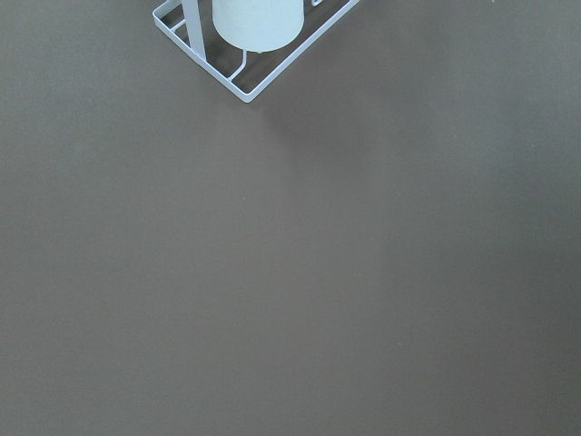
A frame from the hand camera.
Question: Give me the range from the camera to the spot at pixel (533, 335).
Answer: Roughly 38.3 cm.

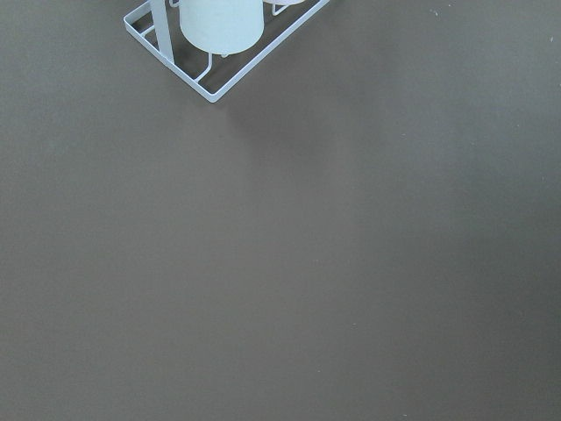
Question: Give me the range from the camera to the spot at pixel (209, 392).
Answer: Roughly 34.8 cm.

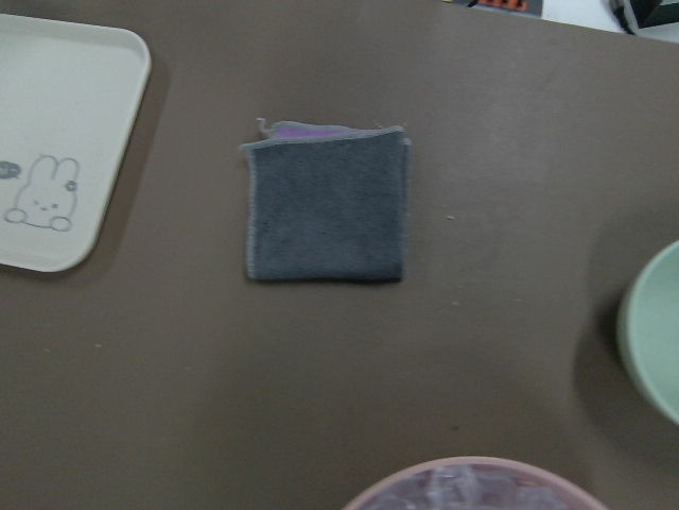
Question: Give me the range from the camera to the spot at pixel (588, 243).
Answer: Roughly 37.2 cm.

